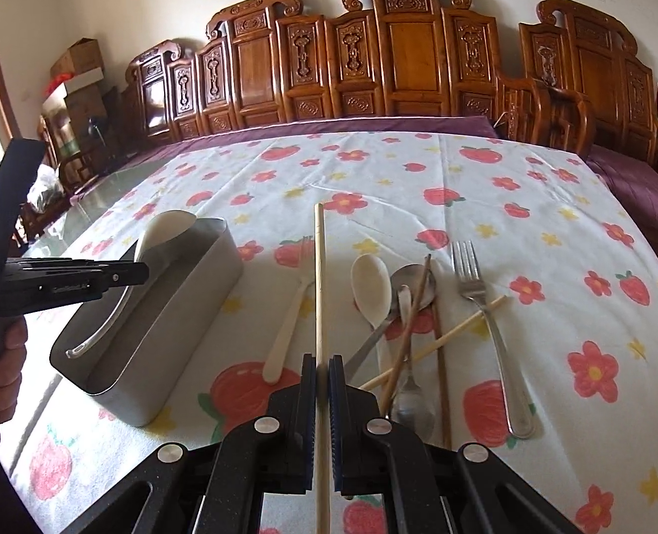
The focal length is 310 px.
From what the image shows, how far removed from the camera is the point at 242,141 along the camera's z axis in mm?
1148

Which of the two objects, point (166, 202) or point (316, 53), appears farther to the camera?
point (316, 53)

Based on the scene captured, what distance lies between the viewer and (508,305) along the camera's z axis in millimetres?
231

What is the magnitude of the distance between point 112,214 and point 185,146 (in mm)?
977

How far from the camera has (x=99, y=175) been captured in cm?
139.2

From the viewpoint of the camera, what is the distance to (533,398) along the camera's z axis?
0.166m

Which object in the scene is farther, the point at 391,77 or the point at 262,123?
the point at 262,123

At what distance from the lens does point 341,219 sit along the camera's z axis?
1.191 feet

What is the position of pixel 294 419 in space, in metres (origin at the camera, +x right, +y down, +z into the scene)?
(-0.009, 0.042, 0.077)

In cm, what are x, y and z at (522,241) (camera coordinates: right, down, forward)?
(21.2, -3.2, 29.1)

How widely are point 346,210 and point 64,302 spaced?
315mm

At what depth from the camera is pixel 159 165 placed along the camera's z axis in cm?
76.1

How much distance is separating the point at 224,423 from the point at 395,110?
125.7 centimetres

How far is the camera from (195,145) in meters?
1.300

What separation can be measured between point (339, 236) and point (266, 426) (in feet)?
0.916

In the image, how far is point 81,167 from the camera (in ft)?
4.358

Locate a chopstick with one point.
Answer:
(320, 272)

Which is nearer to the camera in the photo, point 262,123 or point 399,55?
point 399,55
